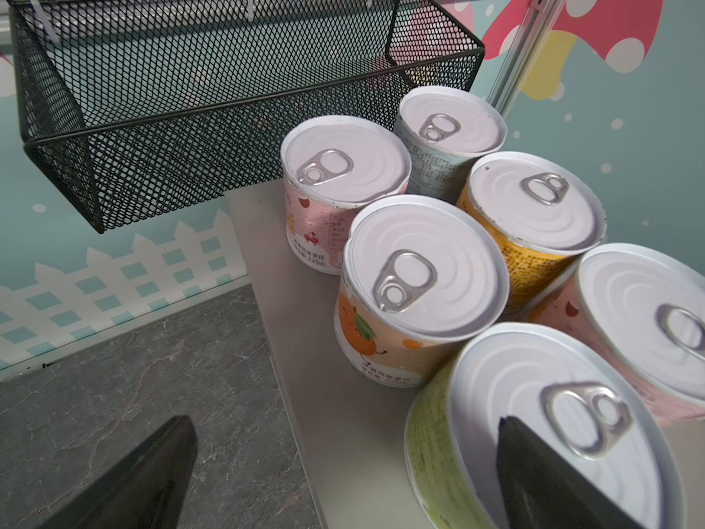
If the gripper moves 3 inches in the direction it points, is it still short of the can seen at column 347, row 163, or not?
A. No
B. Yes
B.
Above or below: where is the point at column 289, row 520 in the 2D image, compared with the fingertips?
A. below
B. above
A.
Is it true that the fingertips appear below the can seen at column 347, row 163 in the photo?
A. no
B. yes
B.
